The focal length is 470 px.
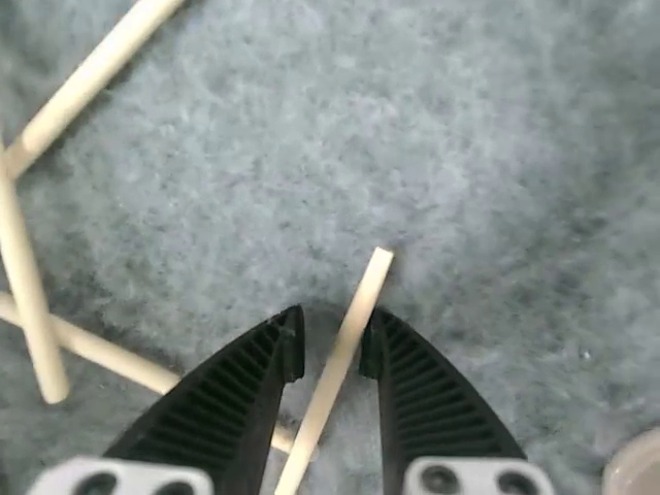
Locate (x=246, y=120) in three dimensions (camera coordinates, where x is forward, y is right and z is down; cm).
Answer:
(12.0, -2.0, -3.2)

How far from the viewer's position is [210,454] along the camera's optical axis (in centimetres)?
8.1

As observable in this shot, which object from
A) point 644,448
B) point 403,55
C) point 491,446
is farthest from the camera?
point 644,448

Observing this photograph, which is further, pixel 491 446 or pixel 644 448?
pixel 644 448

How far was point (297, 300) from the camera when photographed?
13.4 cm

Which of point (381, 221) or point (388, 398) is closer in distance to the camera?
point (388, 398)

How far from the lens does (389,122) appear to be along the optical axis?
0.396ft

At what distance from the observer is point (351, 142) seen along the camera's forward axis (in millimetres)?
122

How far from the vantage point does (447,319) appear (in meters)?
0.137

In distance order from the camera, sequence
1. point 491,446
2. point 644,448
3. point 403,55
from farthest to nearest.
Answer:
point 644,448 > point 403,55 > point 491,446

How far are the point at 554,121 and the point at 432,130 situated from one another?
0.102 ft

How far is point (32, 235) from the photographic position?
0.420 feet

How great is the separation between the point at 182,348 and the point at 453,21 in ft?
0.375

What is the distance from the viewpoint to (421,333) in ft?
0.454

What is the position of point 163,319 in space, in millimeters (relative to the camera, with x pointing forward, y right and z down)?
(135, -47, 22)

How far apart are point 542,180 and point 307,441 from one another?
101 mm

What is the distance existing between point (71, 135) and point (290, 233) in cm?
6.2

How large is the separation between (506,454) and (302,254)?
71 millimetres

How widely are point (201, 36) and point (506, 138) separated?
0.081 m

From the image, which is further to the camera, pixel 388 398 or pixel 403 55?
pixel 403 55

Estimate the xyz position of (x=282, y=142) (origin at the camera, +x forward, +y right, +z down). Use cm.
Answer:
(12.2, -1.1, -2.6)

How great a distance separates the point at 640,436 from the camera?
0.485 ft

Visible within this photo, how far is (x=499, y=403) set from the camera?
0.145 metres
